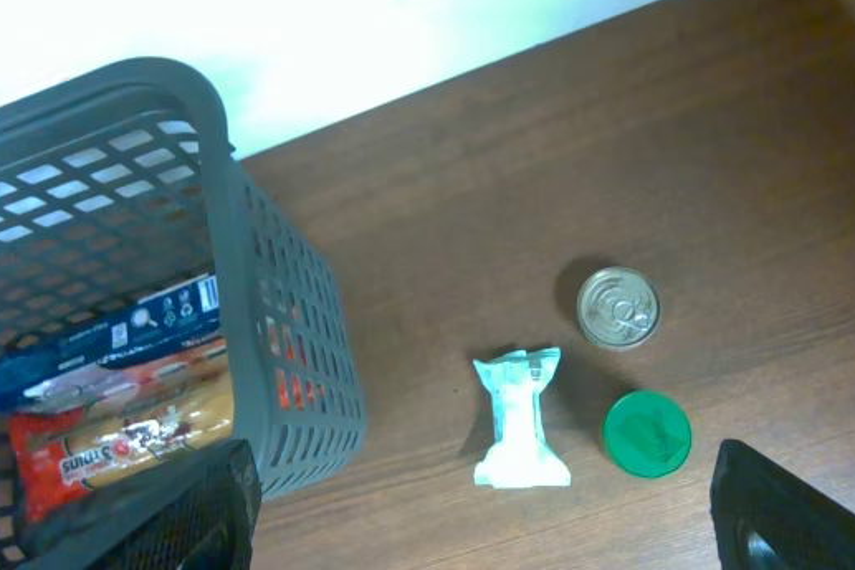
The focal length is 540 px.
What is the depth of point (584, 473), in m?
0.48
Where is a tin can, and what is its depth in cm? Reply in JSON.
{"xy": [619, 308], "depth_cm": 49.2}
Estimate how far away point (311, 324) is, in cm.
42.6
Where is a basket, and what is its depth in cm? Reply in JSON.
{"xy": [116, 205], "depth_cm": 43.1}
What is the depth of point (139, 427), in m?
0.49
